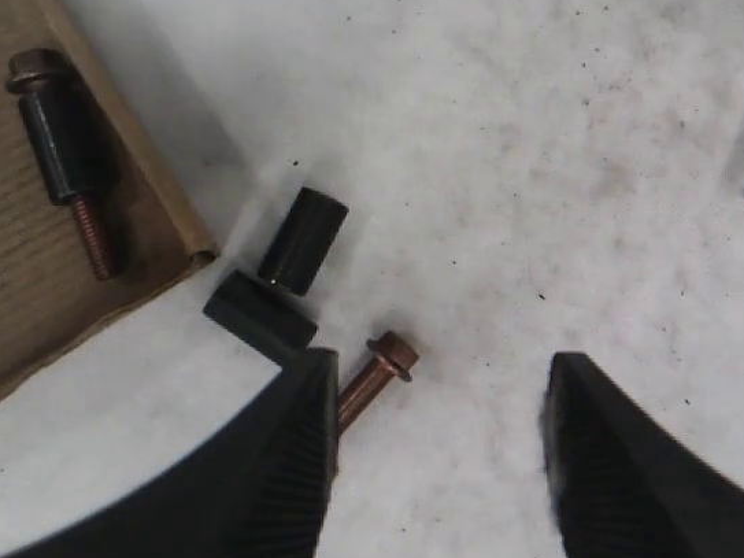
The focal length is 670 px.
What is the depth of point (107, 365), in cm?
22.2
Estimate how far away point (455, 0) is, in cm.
25.3
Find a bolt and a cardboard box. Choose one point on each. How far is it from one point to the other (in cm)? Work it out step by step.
Bolt: pixel (56, 115), depth ≈ 20.6 cm
Cardboard box: pixel (54, 306), depth ≈ 21.8 cm
Difference in the image plane ≈ 6.0 cm
Depth difference = 21.8 - 20.6 = 1.2 cm
Straight-line distance = sqrt(difference in the image plane^2 + depth difference^2) = sqrt(6.0^2 + 1.2^2) = 6.1 cm
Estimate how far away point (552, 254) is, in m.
0.254
